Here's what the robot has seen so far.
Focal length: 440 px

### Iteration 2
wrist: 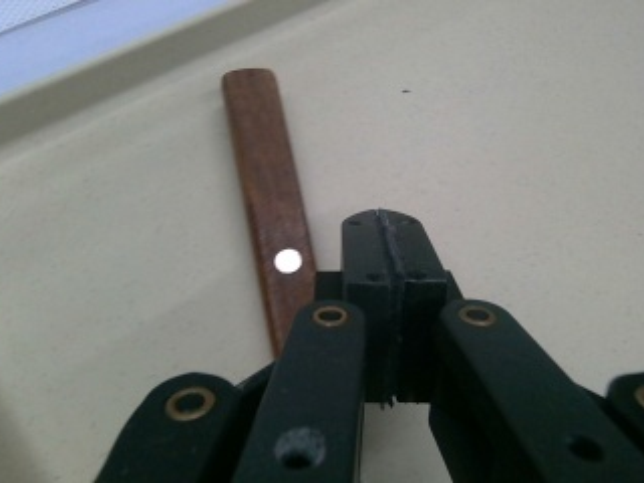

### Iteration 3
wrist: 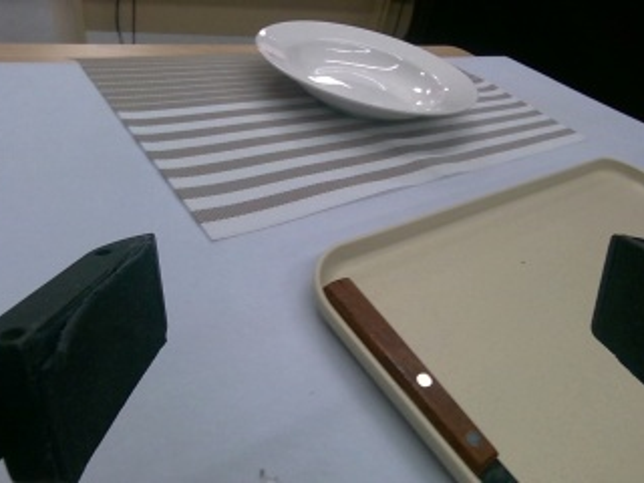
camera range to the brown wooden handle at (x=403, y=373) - 17.4 cm
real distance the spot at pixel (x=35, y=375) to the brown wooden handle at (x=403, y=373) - 14.2 cm
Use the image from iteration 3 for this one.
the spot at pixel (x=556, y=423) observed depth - 18.7 cm
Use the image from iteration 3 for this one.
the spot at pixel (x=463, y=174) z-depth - 35.4 cm
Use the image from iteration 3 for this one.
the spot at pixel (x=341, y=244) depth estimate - 22.6 cm
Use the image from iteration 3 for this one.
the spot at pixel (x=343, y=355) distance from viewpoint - 19.3 cm
